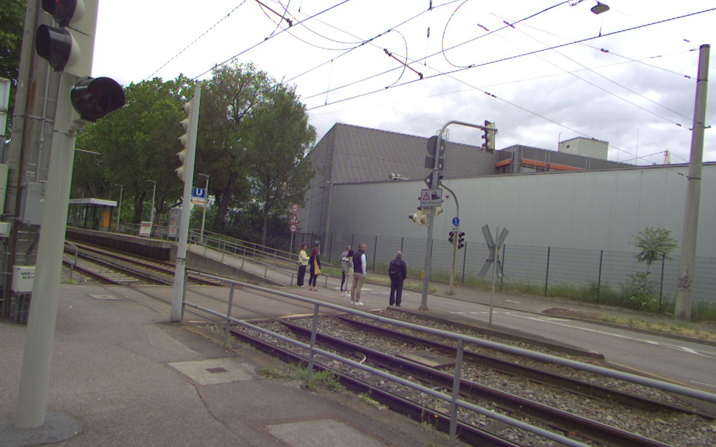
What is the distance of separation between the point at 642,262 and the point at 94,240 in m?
40.5

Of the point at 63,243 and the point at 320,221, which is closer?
the point at 63,243

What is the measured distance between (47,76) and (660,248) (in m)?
25.6

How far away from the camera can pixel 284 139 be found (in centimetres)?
3507

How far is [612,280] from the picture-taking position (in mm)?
24241

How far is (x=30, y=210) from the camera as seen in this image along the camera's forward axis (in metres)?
5.44

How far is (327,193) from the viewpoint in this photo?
43.7 meters

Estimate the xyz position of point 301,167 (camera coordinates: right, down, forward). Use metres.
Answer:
(-4.30, -4.08, 34.68)

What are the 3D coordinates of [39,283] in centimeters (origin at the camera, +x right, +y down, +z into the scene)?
(-394, 72, 560)

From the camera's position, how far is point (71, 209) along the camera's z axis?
3.01m

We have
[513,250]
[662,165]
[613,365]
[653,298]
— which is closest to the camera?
[613,365]

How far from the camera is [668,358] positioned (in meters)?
10.2

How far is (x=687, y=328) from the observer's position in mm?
15987

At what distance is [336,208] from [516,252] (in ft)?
58.6

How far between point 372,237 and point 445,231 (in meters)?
7.28

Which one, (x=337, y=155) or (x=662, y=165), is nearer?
(x=662, y=165)

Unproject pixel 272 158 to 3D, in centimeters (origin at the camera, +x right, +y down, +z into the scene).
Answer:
(-620, -455, 3328)

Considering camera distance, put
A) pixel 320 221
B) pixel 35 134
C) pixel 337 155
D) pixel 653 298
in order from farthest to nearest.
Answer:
pixel 320 221
pixel 337 155
pixel 653 298
pixel 35 134

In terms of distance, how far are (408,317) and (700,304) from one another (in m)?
14.5

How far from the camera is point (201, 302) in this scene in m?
10.9

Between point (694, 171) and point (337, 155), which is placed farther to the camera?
point (337, 155)

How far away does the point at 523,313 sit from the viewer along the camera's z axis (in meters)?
18.1

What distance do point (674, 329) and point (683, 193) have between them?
31.4 feet
